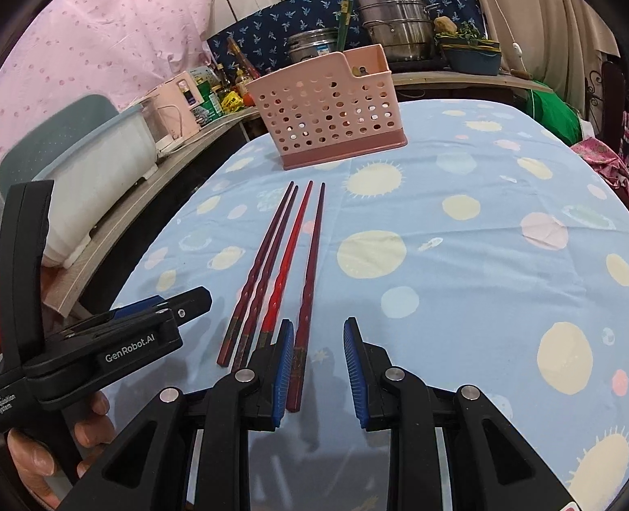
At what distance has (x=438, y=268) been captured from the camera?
0.161 metres

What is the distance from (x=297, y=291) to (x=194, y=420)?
13.5cm

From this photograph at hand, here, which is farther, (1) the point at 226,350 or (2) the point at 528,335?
(1) the point at 226,350

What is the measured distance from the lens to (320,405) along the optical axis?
0.123 metres

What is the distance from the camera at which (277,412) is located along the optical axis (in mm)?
65

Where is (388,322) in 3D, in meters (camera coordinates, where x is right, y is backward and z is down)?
(0.045, -0.147, 0.041)

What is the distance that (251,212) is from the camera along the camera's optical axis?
30.5cm

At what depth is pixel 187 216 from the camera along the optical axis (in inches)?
14.78

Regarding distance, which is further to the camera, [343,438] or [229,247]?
[229,247]

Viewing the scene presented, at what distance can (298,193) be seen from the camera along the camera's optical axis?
296 mm

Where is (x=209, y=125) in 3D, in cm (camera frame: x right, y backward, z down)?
(-38.9, -79.1, -48.8)

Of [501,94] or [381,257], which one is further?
[501,94]

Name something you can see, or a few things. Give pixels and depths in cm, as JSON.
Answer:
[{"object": "chopsticks", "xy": [284, 269], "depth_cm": 20.7}, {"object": "holder", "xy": [328, 110], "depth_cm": 28.7}]

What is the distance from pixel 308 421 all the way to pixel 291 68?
13.72 inches

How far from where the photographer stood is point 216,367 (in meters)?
0.162

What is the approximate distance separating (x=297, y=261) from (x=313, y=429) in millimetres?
134

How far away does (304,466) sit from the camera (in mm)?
99

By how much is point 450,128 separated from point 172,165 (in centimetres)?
53.4
